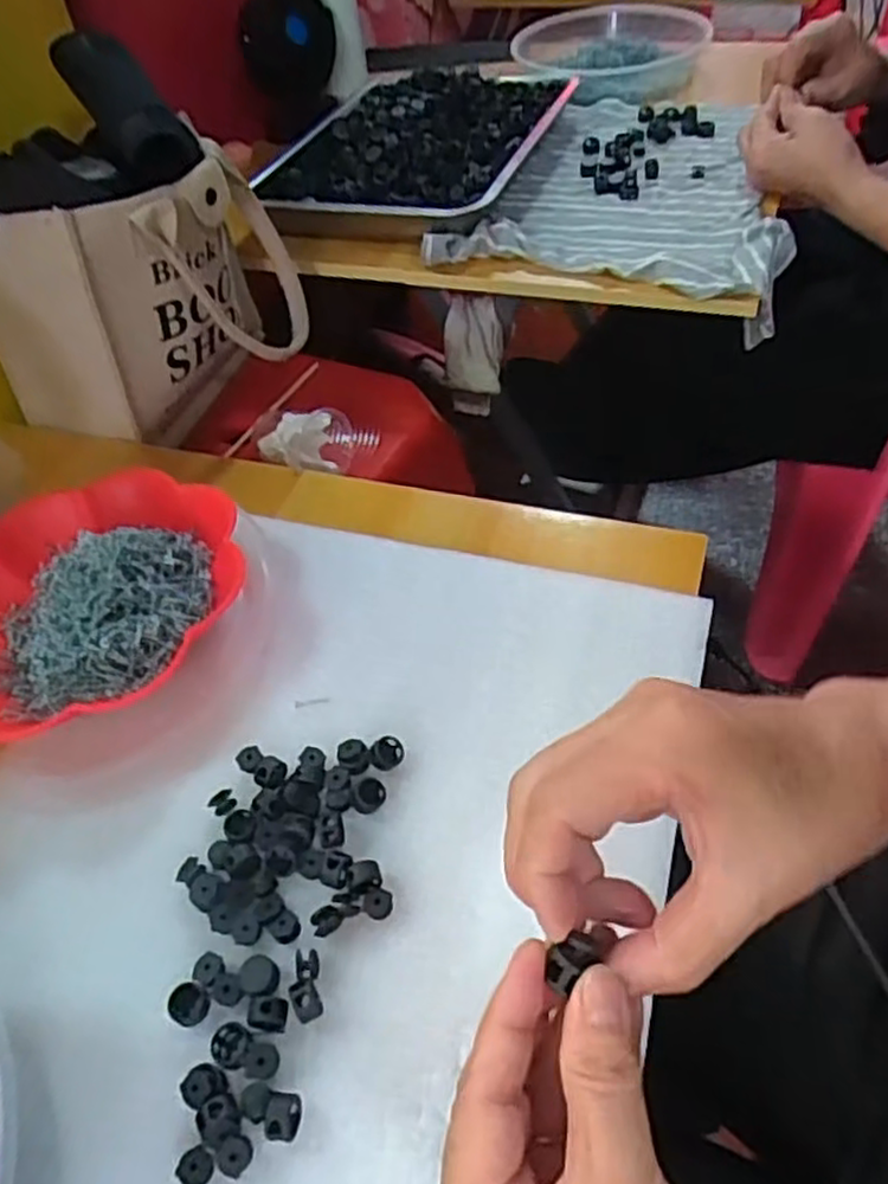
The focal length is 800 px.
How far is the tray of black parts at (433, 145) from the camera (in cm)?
83.3
